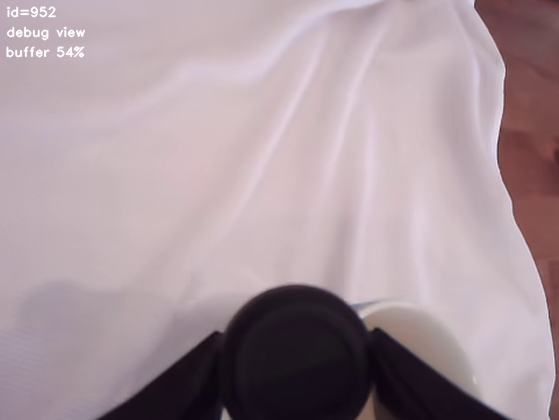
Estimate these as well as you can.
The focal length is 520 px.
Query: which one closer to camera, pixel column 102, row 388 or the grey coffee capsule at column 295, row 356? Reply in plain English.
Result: The grey coffee capsule at column 295, row 356 is the nearer one.
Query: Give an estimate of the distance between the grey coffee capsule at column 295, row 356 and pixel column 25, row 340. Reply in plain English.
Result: Estimated: 13.7 centimeters.
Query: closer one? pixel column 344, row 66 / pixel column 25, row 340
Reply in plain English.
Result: The nearer one is pixel column 25, row 340.
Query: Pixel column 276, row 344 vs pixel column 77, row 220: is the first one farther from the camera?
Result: No
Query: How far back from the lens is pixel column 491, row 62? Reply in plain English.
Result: I'd estimate 39.7 centimeters.
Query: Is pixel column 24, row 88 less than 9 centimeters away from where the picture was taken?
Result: No
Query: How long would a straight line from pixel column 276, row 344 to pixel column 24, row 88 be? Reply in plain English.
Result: Estimated: 17.2 centimeters.
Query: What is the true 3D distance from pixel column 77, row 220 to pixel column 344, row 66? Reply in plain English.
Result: The distance is about 18.8 centimeters.
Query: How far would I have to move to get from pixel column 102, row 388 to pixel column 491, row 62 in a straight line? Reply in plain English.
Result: Around 34.6 centimeters, point to point.
